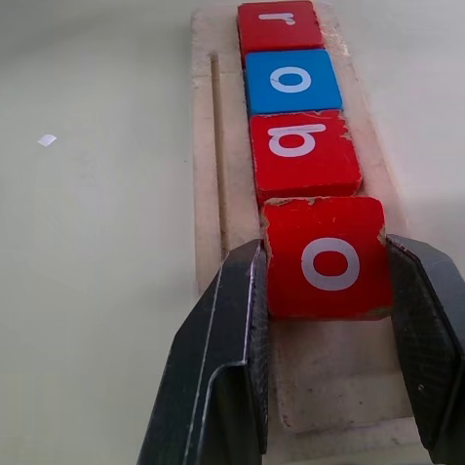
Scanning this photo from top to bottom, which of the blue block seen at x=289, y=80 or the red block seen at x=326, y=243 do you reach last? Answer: the red block
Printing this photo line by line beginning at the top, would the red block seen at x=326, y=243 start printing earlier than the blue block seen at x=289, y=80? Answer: no
